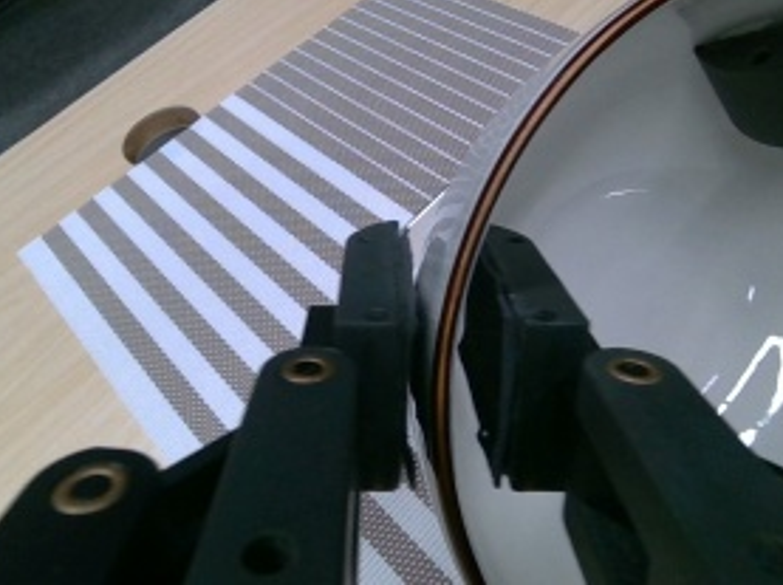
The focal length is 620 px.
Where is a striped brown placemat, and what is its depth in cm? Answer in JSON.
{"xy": [185, 269], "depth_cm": 30.1}
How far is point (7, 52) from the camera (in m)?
1.737
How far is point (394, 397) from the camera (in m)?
0.076
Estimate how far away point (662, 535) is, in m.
0.049
